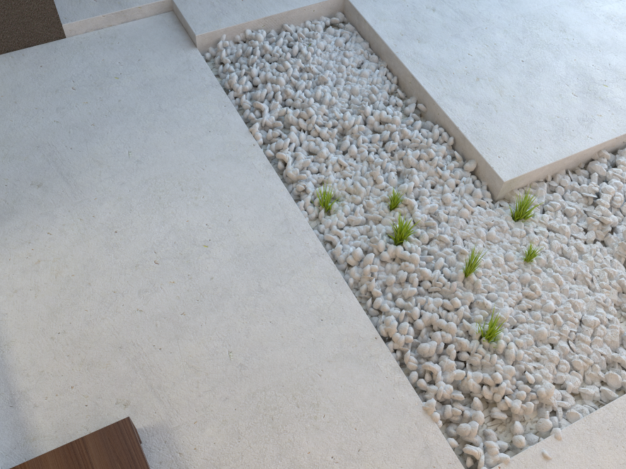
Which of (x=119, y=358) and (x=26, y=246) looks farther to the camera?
(x=26, y=246)

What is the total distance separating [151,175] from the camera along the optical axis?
2297 millimetres

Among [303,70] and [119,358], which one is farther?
[303,70]

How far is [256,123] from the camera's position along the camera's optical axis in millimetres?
2445

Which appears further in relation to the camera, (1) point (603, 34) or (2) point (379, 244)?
(1) point (603, 34)

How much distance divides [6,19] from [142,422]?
68.4 inches

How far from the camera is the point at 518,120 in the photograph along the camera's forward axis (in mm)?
2484

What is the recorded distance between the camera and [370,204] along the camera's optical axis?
2289 mm

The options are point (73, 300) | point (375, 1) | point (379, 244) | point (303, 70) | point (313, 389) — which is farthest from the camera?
point (375, 1)

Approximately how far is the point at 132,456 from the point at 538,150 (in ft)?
5.87

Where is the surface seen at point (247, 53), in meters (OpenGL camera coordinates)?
(-0.28, 0.76, -2.74)

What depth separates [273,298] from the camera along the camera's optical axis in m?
2.01

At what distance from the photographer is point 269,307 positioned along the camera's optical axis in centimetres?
199

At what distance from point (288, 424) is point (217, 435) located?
21 centimetres

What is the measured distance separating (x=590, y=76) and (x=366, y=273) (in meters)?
1.38

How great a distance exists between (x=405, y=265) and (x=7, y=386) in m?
1.29

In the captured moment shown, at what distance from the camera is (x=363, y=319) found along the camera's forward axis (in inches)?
78.0

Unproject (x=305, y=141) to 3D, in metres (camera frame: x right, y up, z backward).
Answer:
(-0.03, 0.35, -2.46)

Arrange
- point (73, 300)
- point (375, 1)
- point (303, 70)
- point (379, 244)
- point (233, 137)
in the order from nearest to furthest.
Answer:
1. point (73, 300)
2. point (379, 244)
3. point (233, 137)
4. point (303, 70)
5. point (375, 1)

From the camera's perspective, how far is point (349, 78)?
2.69 metres

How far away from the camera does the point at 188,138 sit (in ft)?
7.93

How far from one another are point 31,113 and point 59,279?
78cm

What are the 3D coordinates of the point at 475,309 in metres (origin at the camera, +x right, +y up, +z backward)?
(0.54, -0.25, -2.04)
